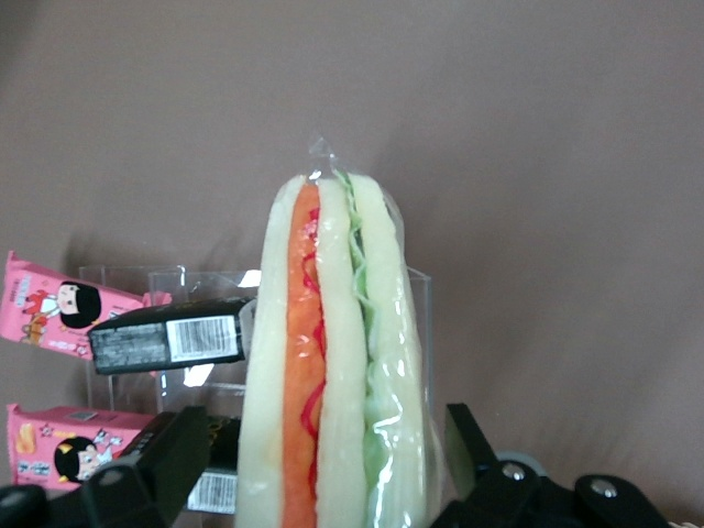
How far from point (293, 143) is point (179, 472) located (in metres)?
0.269

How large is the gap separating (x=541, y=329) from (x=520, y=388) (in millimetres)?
53

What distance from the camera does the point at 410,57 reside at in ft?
1.098

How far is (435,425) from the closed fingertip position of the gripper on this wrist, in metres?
0.224

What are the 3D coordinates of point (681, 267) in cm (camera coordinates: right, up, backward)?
(26.6, -0.3, -34.4)

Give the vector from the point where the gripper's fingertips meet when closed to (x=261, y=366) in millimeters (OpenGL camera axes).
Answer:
(-20, 21, 23)

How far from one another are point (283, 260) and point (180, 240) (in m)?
0.222

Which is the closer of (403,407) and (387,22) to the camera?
(403,407)

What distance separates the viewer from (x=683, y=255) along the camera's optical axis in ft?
1.128

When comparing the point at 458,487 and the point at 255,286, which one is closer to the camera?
the point at 458,487

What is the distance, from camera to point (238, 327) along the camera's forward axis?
0.668 ft

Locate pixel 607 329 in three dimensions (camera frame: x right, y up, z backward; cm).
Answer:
(20.7, -5.4, -34.8)

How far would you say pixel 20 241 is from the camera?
0.343 metres

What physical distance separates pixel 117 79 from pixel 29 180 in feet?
0.358

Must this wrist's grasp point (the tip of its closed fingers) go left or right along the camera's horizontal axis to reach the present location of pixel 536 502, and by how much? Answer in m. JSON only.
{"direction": "right", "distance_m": 0.048}

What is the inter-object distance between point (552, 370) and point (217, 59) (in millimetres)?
371

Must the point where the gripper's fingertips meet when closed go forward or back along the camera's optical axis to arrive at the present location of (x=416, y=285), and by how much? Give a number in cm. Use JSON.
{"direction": "forward", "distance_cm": 19.0}

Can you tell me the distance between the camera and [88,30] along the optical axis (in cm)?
33.3

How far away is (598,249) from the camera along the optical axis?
34.4 centimetres

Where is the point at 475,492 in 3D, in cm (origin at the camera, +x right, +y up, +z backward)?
(2.5, -4.9, -9.0)

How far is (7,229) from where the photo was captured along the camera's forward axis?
342mm

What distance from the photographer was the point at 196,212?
0.342 m

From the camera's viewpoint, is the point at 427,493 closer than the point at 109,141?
Yes

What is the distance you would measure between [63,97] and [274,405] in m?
0.347

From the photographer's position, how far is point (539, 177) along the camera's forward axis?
340 mm
